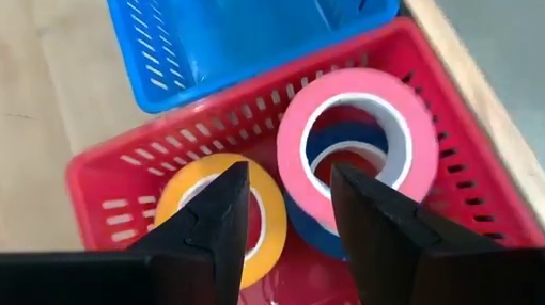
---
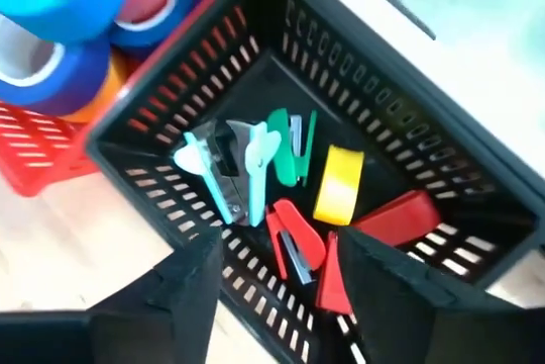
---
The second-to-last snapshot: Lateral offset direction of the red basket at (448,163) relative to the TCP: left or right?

right

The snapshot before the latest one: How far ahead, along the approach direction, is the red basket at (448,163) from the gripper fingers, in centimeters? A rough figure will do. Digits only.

3

